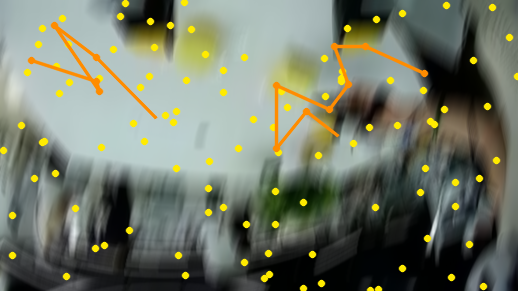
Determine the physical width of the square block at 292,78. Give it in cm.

Something like 9.2 cm.

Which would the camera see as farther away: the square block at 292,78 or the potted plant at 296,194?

The potted plant is the more distant one.

